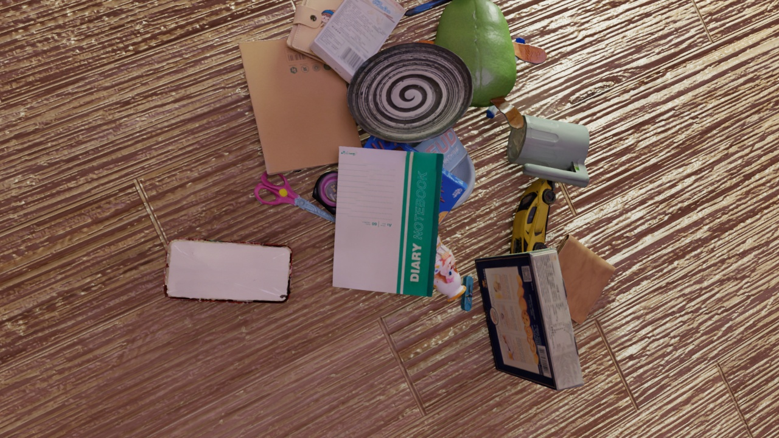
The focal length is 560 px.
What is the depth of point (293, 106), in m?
0.827
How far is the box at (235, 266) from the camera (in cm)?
77.3
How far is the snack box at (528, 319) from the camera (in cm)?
79.8
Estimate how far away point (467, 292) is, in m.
0.861
